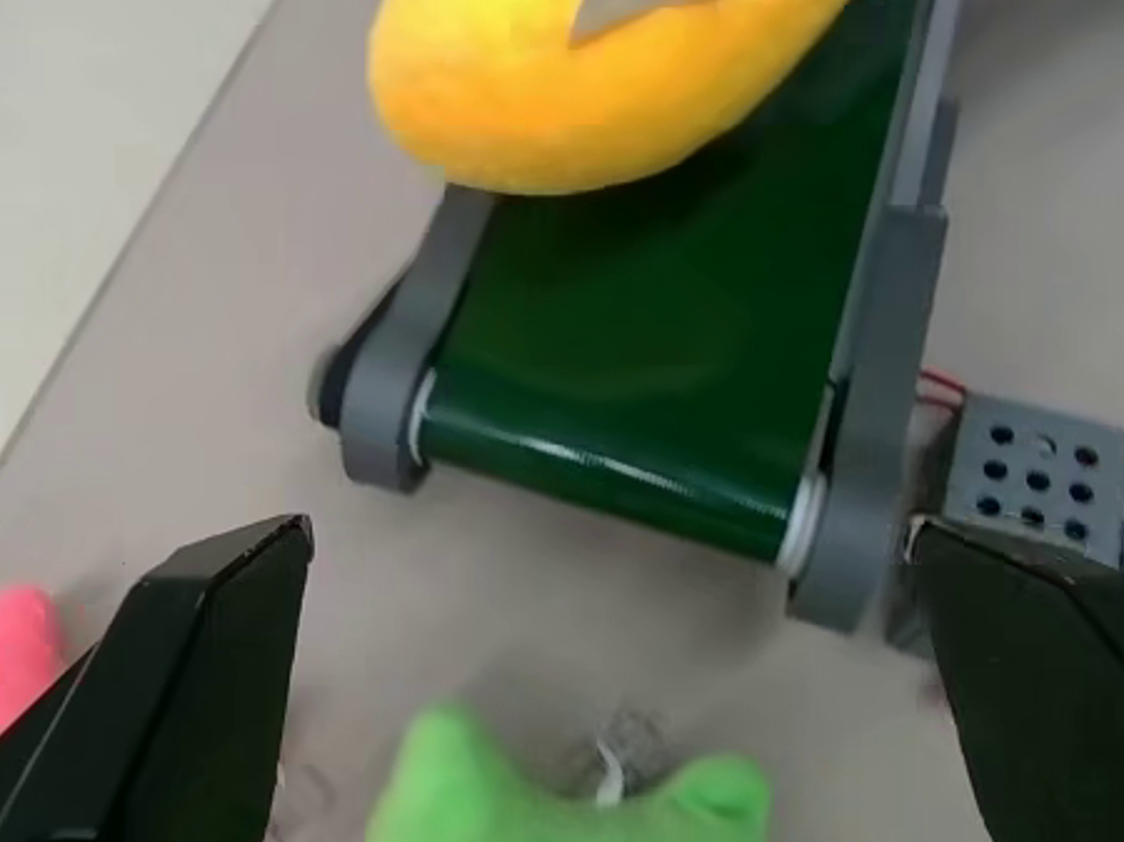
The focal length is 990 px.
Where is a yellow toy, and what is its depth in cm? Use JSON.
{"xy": [505, 91], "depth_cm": 17.0}
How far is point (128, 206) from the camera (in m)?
0.318
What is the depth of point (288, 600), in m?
0.096
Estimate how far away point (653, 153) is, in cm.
18.2
